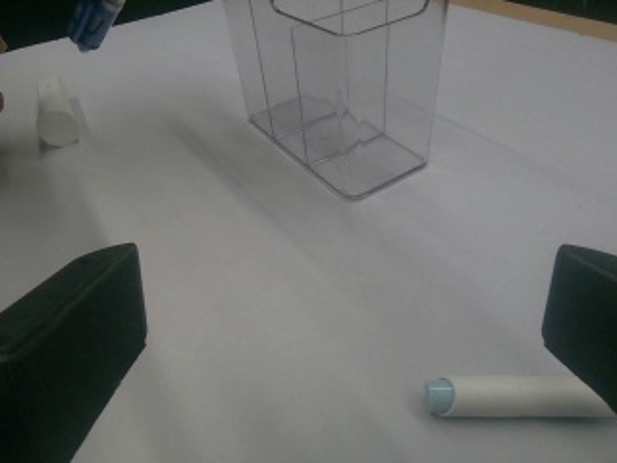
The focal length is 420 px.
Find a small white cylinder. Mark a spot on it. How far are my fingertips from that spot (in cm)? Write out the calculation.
Where the fingertips would meet: pixel (329, 256), depth ≈ 11.2 cm
Small white cylinder: pixel (463, 396), depth ≈ 13.3 cm
Forward = object depth - fingertip depth = 13.3 - 11.2 = 2.1 cm
Right of the fingertips ≈ 4.4 cm
Down from the fingertips ≈ 4.6 cm
Distance = sqrt(forward^2 + right^2 + down^2) = sqrt(2.1^2 + 4.4^2 + 4.6^2) = 6.7 cm
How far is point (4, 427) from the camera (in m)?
0.049
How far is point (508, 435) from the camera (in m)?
0.134
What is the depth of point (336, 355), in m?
0.161
